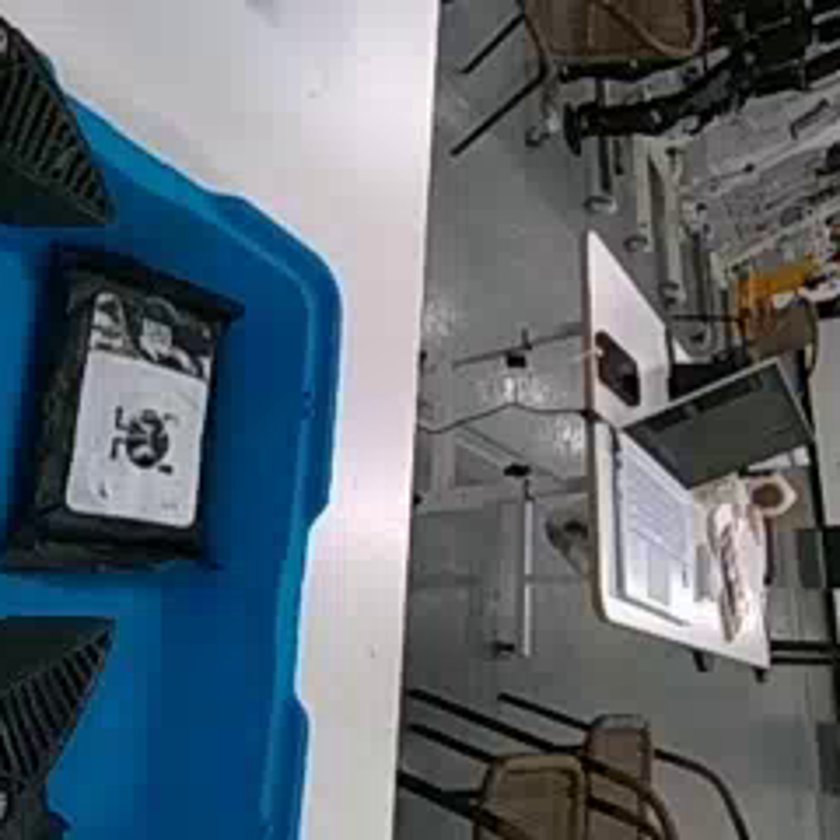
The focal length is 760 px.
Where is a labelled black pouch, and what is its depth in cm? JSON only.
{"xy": [120, 491], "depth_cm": 30.4}
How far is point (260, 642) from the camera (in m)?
0.319
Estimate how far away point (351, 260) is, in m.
0.516
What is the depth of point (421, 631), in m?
1.891
